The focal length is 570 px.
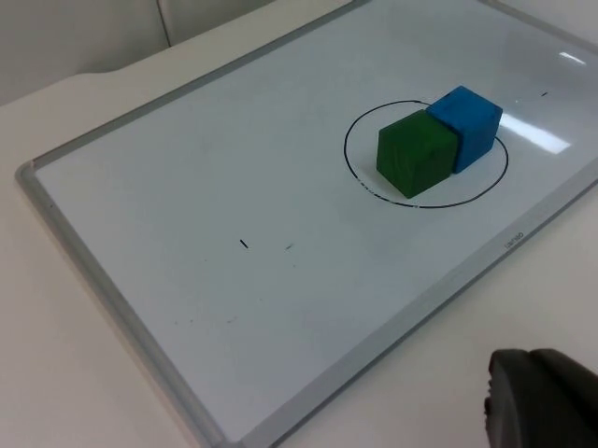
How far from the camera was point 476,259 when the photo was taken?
1.562 feet

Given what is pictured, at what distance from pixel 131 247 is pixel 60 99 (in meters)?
0.270

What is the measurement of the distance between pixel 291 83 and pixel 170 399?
0.387 metres

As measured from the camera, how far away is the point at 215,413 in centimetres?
40.4

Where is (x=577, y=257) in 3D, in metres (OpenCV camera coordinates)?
(0.225, 0.019, 0.474)

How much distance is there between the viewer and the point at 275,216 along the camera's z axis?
1.714 feet

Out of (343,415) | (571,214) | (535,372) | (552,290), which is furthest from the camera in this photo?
(571,214)

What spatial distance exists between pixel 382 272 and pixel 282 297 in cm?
8.5

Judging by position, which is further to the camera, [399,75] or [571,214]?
[399,75]

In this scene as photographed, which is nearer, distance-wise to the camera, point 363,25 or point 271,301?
point 271,301

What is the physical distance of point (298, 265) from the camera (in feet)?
1.585

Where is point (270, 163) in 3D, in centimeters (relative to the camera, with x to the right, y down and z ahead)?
(-3.2, -7.0, 56.9)

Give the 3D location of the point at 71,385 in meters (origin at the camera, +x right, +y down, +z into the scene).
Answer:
(-0.171, 0.112, 0.427)

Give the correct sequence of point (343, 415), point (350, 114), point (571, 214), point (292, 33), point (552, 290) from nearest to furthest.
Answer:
1. point (343, 415)
2. point (552, 290)
3. point (571, 214)
4. point (350, 114)
5. point (292, 33)

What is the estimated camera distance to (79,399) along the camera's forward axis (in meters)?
0.419

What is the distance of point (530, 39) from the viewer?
67.7 centimetres

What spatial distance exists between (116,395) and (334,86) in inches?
15.78

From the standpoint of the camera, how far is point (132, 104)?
0.658 m

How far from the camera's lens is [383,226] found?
505 millimetres

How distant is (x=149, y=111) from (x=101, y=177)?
108 mm

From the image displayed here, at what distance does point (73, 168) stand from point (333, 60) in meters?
0.316

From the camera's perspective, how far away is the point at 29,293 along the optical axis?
48.6 cm

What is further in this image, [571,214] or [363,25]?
[363,25]
